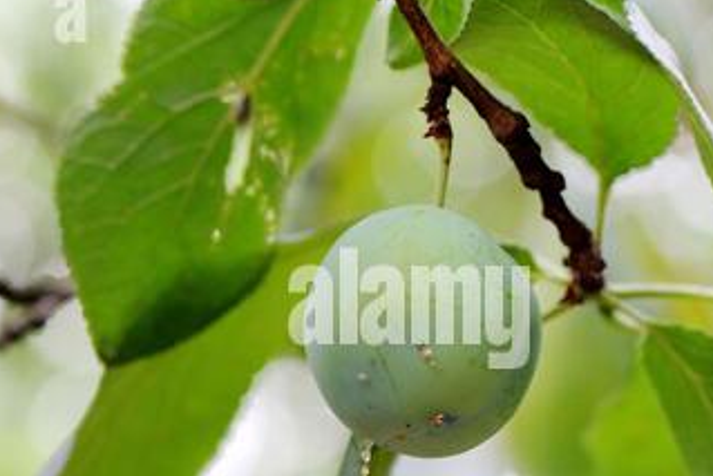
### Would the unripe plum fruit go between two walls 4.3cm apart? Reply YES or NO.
YES

